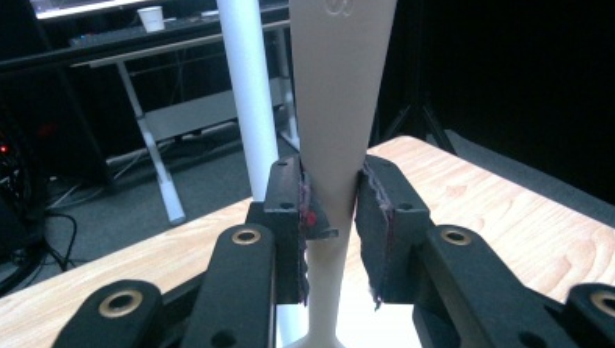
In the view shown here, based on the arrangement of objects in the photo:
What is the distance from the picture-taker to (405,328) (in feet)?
1.11

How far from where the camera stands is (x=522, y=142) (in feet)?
4.53

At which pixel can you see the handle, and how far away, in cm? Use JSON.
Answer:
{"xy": [342, 80], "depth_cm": 7.7}

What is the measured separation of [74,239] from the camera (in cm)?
139.3

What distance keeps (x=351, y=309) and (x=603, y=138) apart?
49.55 inches

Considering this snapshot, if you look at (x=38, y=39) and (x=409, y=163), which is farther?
(x=38, y=39)

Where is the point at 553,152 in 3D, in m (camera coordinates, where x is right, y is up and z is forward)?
(0.932, 0.083, 1.296)

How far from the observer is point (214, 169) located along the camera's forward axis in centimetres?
178.4

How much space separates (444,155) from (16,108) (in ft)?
5.99

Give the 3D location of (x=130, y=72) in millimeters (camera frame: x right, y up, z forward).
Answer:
(-792, 454, 1488)

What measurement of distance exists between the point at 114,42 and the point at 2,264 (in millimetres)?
1079

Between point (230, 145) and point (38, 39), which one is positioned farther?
point (230, 145)

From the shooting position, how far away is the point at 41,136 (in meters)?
1.54

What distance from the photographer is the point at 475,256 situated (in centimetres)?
6.6

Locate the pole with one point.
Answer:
(248, 80)

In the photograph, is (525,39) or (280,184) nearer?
(280,184)

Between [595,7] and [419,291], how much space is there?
138.7cm

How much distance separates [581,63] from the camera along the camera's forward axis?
1124 millimetres

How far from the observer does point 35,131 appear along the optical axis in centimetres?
154.4
